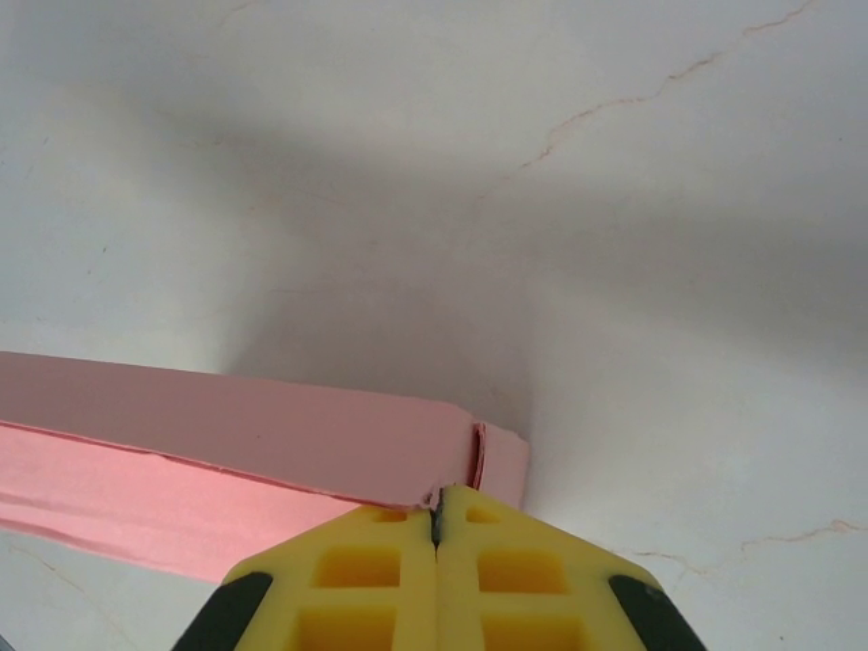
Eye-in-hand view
The paper box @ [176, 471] — how much sideways and how much up or down to line up? Use millimetres. The move is 51 millimetres left and 0 millimetres up.
how far ahead along the gripper direction is the paper box
Use millimetres. 10 millimetres along the approach axis.
